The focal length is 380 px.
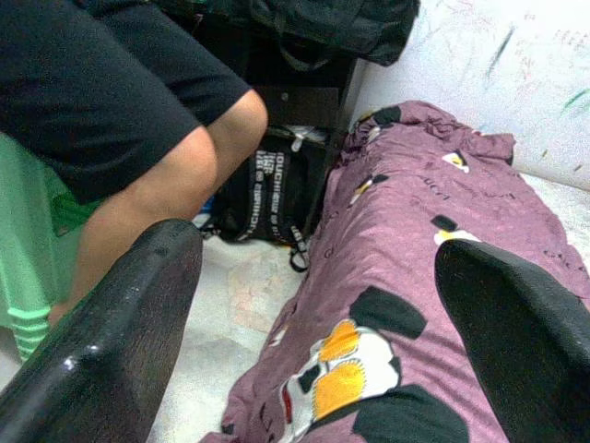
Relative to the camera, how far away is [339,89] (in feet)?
3.368

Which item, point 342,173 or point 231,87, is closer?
point 231,87

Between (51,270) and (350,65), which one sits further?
(350,65)

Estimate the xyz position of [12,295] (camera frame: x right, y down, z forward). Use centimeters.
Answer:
(-52.0, 13.3, 67.3)

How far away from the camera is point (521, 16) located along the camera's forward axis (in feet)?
3.809

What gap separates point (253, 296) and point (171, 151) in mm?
633

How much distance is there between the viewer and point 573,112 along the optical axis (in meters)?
1.239

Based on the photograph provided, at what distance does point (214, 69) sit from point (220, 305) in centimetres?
60.4

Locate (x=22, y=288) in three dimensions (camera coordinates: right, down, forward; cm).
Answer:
(-49.7, 11.9, 66.6)

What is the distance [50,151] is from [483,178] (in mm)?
994

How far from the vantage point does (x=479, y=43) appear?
122.1 centimetres

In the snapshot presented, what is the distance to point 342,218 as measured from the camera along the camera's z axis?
93.5 cm

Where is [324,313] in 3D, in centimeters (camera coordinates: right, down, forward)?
(4.0, 14.2, 58.0)

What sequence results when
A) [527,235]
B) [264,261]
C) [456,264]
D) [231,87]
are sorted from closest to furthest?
[456,264] < [231,87] < [527,235] < [264,261]

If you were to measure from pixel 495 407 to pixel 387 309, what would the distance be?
1.407ft

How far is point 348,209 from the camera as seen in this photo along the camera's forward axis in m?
0.931

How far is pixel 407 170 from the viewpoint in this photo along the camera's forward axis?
95.3cm

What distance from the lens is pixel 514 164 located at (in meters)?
1.350

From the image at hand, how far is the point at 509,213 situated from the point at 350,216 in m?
0.376

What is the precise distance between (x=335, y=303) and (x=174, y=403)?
44.4 cm

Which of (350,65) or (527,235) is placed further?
(350,65)

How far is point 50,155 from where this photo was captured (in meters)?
0.497

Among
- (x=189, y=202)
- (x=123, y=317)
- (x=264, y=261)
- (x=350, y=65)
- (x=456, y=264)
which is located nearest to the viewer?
(x=123, y=317)
